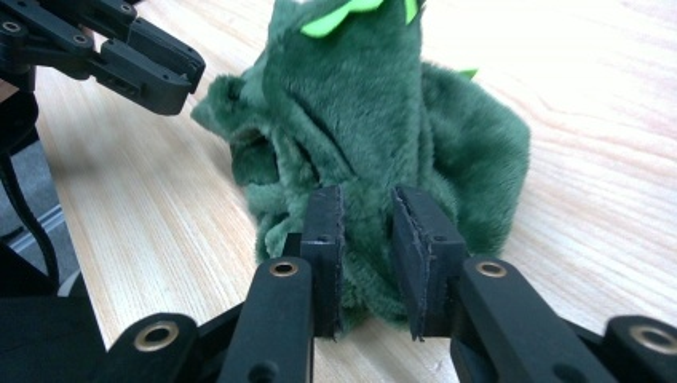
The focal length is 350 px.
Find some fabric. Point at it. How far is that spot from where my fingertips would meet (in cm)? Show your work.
Where the fingertips would meet: pixel (365, 211), depth ≈ 11.2 cm
Fabric: pixel (344, 115), depth ≈ 12.3 cm
Forward = object depth - fingertip depth = 12.3 - 11.2 = 1.1 cm
Right of the fingertips ≈ -0.7 cm
Down from the fingertips ≈ -3.3 cm
Total distance = √(forward² + right² + down²) = √(1.1² + (-0.7)² + (-3.3)²) = 3.5 cm
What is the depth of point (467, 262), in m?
0.071
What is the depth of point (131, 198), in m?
0.225
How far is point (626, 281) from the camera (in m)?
0.132
